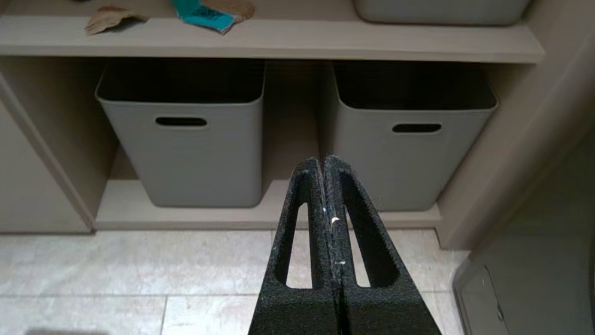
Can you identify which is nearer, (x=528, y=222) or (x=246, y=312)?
(x=528, y=222)

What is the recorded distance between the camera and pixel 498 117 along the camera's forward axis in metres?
0.606

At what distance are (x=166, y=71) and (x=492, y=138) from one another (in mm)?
672

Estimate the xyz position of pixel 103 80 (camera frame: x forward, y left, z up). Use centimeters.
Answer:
(59.3, 30.1, 13.5)

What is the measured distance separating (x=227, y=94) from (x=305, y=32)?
1.411ft

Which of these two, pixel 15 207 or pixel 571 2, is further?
pixel 15 207

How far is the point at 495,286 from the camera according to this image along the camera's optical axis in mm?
600

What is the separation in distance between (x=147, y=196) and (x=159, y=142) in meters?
0.226

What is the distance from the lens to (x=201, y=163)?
0.676 meters

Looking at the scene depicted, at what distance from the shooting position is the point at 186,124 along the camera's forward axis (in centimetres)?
61.8

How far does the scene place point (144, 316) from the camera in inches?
26.82

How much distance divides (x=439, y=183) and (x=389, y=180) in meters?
0.098

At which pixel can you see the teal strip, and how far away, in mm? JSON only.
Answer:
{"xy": [193, 2], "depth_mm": 533}

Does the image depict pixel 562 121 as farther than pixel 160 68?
No

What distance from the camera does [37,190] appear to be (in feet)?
2.149

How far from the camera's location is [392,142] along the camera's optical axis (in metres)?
0.629

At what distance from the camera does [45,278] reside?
714 millimetres

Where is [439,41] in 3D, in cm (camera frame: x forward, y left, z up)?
(51.2, -18.5, 16.4)
